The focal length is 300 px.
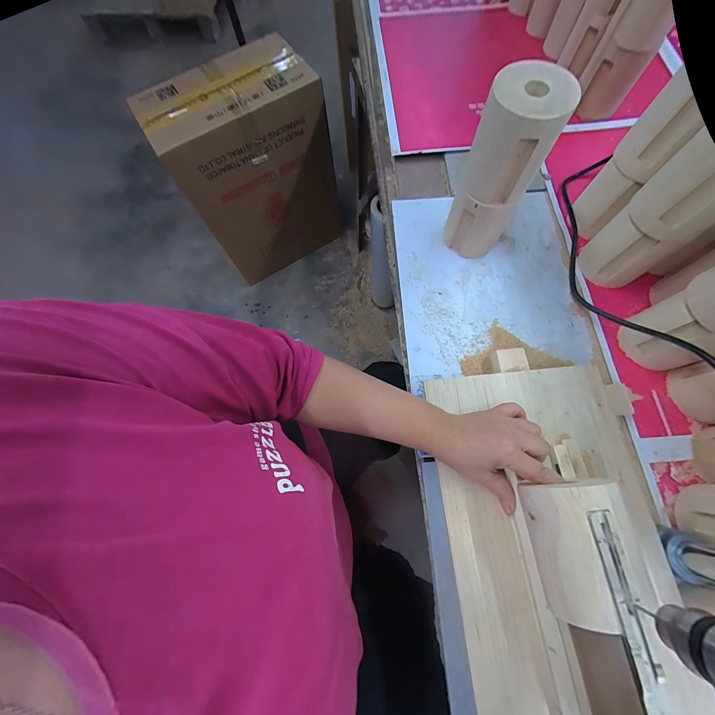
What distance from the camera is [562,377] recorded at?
14.43 inches

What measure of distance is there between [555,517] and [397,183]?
540mm

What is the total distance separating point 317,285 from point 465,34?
846 mm

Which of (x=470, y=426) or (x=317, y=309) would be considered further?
(x=317, y=309)

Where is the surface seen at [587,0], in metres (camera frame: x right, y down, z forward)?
(0.388, -0.603, 0.511)

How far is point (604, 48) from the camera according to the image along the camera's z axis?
47.7 centimetres

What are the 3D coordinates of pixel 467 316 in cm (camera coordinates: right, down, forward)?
(15.7, -5.9, 43.1)

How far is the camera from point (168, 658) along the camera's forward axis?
12.0 cm

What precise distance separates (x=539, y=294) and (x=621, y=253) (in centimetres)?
10.0

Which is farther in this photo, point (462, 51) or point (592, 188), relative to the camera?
point (462, 51)

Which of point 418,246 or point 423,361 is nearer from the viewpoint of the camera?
point 423,361

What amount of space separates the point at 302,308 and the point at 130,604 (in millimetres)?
1162

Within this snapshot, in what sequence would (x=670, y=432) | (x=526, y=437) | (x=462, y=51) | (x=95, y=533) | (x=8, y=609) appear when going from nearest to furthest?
(x=8, y=609)
(x=95, y=533)
(x=526, y=437)
(x=670, y=432)
(x=462, y=51)

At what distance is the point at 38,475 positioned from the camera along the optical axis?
113 millimetres

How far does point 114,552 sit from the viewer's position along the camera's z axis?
0.116 meters

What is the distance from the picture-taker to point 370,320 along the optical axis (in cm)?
118.5

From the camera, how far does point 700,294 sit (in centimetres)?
30.9

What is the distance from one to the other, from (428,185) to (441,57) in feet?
1.163

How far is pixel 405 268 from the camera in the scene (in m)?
0.458

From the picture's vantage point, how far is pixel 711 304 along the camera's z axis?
0.978 feet

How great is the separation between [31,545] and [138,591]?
0.132 ft

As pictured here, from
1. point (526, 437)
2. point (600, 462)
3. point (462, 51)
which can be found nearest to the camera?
point (526, 437)

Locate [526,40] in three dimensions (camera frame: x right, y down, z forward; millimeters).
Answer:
(365, -685, 654)
